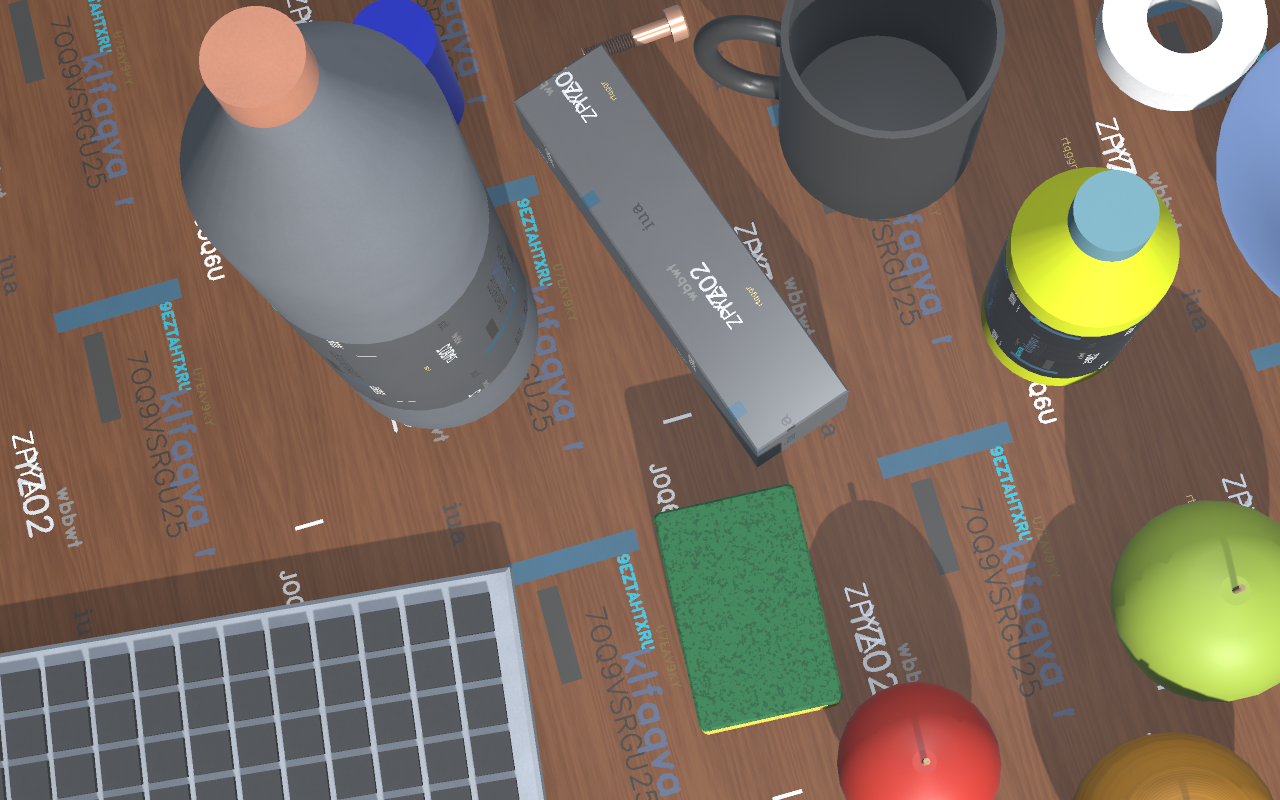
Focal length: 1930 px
Q: Work out how far the sponge at <747, 609> is from the camera's viewpoint.
A: 30.2 inches
Q: Depth of the surface at <225, 44> from the viewer?
A: 21.0 inches
Q: At what distance from the camera does the surface at <351, 616> appear?
A: 31.3 inches
Q: The mug at <871, 88>: less than 10 inches from camera?
A: no
Q: How much distance separates the camera from the bottle at <1078, 274>?
A: 27.5 inches
Q: What's the depth to the bolt at <649, 32>?
A: 33.3 inches
Q: From where this photo was taken, how far away is the surface at <1242, 525>?
A: 28.9 inches
Q: please estimate depth for the surface at <474, 347>
A: 28.9 inches
